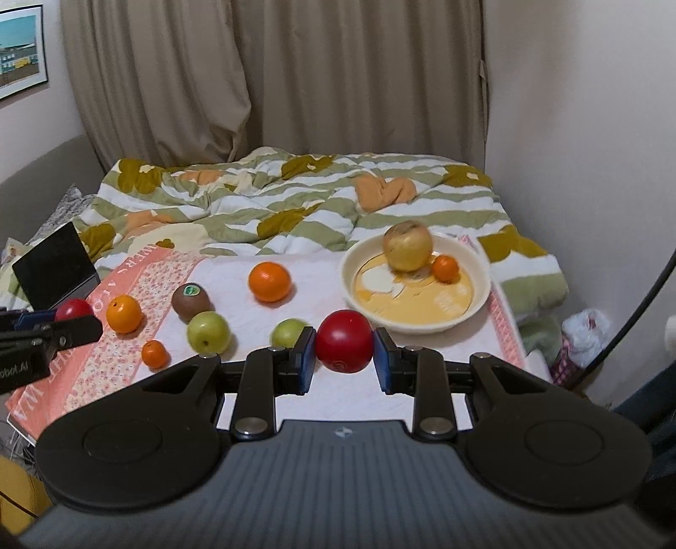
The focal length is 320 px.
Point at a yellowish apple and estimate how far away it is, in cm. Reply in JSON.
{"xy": [408, 246], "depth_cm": 40.6}
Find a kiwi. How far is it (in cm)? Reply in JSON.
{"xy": [190, 301], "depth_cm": 38.0}
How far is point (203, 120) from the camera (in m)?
1.325
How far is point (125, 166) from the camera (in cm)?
108.1
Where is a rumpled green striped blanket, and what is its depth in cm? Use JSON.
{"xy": [296, 203], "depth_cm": 102.7}
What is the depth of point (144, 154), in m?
1.412
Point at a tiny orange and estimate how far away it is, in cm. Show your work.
Position in the image: (445, 268)
Opposite edges: (445, 254), (445, 283)
Apparent size = 283 - 254 = 29 px
True size ≈ 3.9 cm
Depth = focal length × true size / apparent size = 320 × 3.9 / 29 = 43.0 cm
